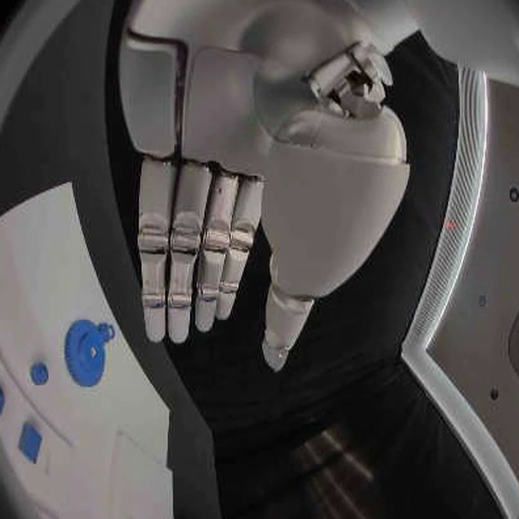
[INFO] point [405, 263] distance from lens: 1090 mm.
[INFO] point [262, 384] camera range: 1076 mm.
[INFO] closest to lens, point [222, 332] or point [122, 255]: Point [122, 255].
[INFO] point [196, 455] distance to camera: 403 mm.
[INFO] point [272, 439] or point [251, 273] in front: Point [251, 273].
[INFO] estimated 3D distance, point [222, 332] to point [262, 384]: 469 mm.
